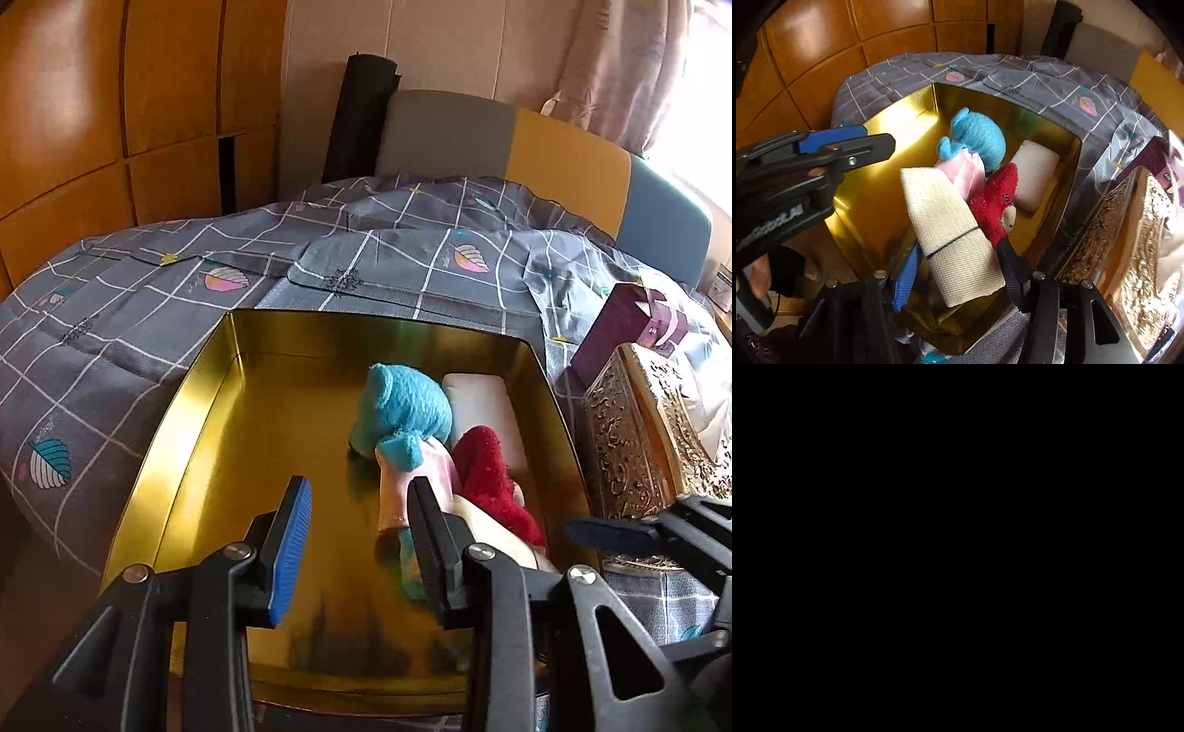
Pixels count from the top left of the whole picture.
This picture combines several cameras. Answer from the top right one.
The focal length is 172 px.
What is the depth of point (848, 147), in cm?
7.6
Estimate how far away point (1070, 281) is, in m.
0.092
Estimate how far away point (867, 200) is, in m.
0.210
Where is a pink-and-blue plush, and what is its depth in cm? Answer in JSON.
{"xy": [974, 145], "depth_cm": 17.6}
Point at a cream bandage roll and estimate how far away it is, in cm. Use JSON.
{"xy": [952, 232], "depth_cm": 11.2}
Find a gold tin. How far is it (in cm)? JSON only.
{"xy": [915, 126], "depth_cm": 28.0}
